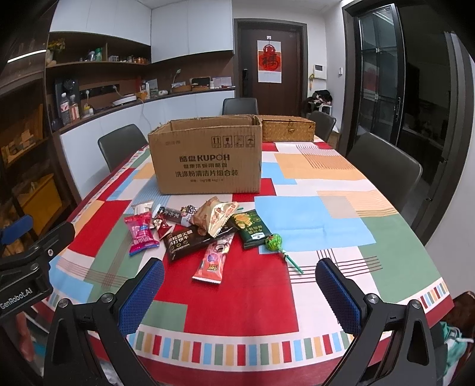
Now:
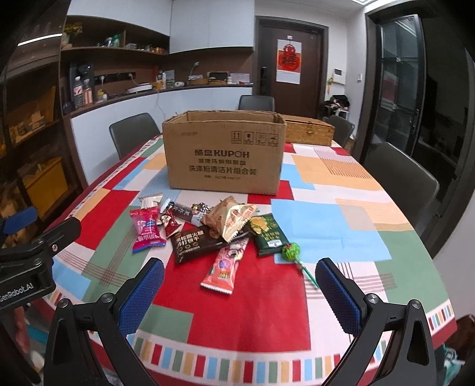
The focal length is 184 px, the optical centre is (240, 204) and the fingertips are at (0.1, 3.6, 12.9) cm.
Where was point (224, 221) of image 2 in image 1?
[209, 219]
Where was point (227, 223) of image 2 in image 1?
[212, 220]
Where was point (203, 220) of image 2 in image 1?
[191, 220]
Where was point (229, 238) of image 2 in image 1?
[214, 233]
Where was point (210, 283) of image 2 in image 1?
[201, 276]
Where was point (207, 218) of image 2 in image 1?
[195, 218]
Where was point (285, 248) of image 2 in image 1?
[267, 239]
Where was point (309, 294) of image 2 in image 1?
[293, 280]
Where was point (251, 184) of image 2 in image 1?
[234, 184]
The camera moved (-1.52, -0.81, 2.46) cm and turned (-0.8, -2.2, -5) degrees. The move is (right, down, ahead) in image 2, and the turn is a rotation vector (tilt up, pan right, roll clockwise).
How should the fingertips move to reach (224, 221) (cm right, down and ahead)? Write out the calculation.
In image 1: (209, 219)
Lens distortion: small
With the camera's turn undone = (209, 219) rotated by (0.8, 2.2, 5) degrees = (215, 214)
Parallax in x = 215 − 224 = -9 px, too small to triangulate
Depth ≈ 23.7 cm
Right of the camera = (x − centre x) × depth / focal length = (224 − 240) × 23.7 / 184 = -2.1 cm
Down from the camera = (y − centre y) × depth / focal length = (221 − 204) × 23.7 / 184 = 2.2 cm
From the fingertips = (right, down, depth) − fingertips = (-2.1, 2.2, 23.7) − (0.1, 3.6, 12.9) = (-2.2, -1.4, 10.8) cm
Would the fingertips close on that exact spot? no
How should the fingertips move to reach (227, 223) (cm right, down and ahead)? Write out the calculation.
In image 1: (212, 220)
Lens distortion: small
With the camera's turn undone = (212, 220) rotated by (0.8, 2.2, 5) degrees = (218, 215)
Parallax in x = 218 − 227 = -9 px, too small to triangulate
Depth ≈ 23.6 cm
Right of the camera = (x − centre x) × depth / focal length = (227 − 240) × 23.6 / 184 = -1.7 cm
Down from the camera = (y − centre y) × depth / focal length = (223 − 204) × 23.6 / 184 = 2.4 cm
From the fingertips = (right, down, depth) − fingertips = (-1.7, 2.4, 23.6) − (0.1, 3.6, 12.9) = (-1.8, -1.2, 10.7) cm
Would the fingertips close on that exact spot? no
